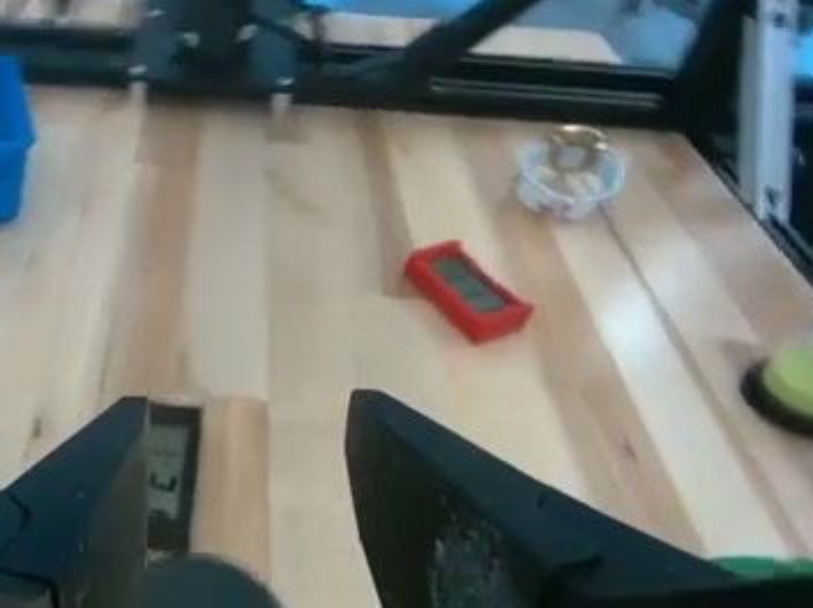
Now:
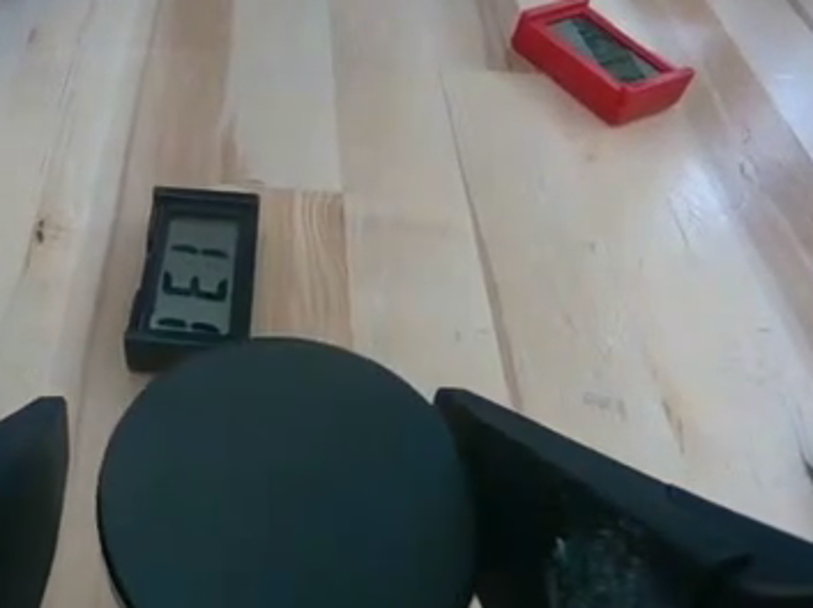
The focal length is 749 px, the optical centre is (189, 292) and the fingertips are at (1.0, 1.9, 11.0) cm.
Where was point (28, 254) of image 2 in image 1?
[27, 447]
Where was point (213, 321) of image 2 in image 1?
[165, 508]
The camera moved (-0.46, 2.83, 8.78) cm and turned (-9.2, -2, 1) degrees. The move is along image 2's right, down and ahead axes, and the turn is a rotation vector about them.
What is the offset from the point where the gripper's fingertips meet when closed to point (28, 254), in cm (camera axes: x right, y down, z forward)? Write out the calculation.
Same point in image 1: (27, 447)
Lens distortion: small
Without the rotation = (27, 447) rotated by (9.2, 2, -1) degrees = (59, 326)
Shift in y = 326 - 254 = 72 px
Pixels from centre = 326 - 292 = 34 px
Depth = (focal length × move down - pixels from centre × move ahead) / shift = (749 × 2.83 - 34 × 8.78) / 72 = (2119.67 - 298.52) / 72 = 1821.15 / 72 = 25.3 cm
Right of the camera = (x - centre x) × depth / focal length = (28 - 189) × 25.3 / 749 = -5.4 cm
Down from the camera = (y - centre y) × depth / focal length = (254 - 292) × 25.3 / 749 = -1.3 cm
From the fingertips = (right, down, depth) - fingertips = (-5.4, -1.3, 25.3) - (1.0, 1.9, 11.0) = (-6.4, -3.2, 14.3) cm
Between the fingers? no
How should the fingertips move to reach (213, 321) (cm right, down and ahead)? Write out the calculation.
Same point in image 1: (165, 508)
Lens distortion: small
Without the rotation = (165, 508) rotated by (9.2, 2, -1) degrees = (194, 383)
Shift in y = 383 - 321 = 62 px
Pixels from centre = 383 - 292 = 91 px
Depth = (focal length × move down - pixels from centre × move ahead) / shift = (749 × 2.83 - 91 × 8.78) / 62 = (2119.67 - 798.98) / 62 = 1320.69 / 62 = 21.3 cm
Right of the camera = (x - centre x) × depth / focal length = (213 - 189) × 21.3 / 749 = 0.7 cm
Down from the camera = (y - centre y) × depth / focal length = (321 - 292) × 21.3 / 749 = 0.8 cm
From the fingertips = (right, down, depth) - fingertips = (0.7, 0.8, 21.3) - (1.0, 1.9, 11.0) = (-0.3, -1.1, 10.3) cm
Between the fingers? no
